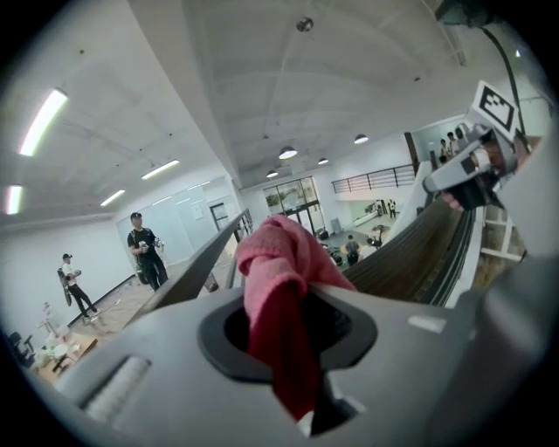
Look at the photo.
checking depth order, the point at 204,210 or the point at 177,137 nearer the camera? point at 177,137
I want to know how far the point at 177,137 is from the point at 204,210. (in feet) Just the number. 7.9
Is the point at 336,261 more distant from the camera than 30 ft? Nope.
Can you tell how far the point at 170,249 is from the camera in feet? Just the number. 12.4
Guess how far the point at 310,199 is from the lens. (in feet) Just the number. 28.1
